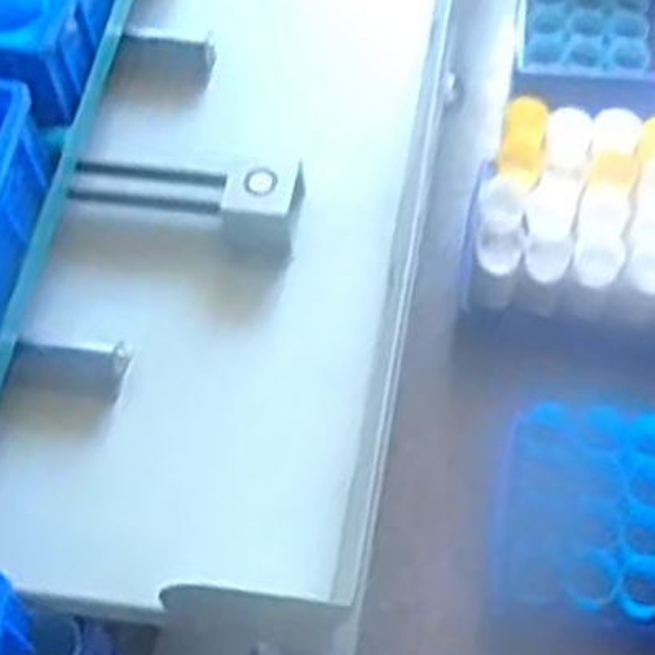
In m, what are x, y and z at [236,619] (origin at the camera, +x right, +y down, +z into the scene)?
(-0.102, 0.330, 1.258)

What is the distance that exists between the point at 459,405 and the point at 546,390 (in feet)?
0.44

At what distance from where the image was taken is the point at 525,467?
4.627 ft

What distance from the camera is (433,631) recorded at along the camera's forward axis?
1392mm

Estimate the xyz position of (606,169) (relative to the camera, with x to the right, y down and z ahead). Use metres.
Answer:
(0.368, -0.207, 1.489)

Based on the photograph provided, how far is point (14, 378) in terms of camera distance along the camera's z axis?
92.1 centimetres

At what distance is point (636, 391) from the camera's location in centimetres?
139.3

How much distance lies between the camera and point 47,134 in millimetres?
974

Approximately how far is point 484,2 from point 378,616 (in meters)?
1.06

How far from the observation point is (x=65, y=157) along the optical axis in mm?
999

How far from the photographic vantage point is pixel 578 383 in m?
1.42

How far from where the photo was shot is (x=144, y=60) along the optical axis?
1.11 metres

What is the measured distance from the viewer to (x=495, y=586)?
1.36 metres

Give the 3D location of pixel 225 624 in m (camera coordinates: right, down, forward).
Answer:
(-0.115, 0.335, 1.256)
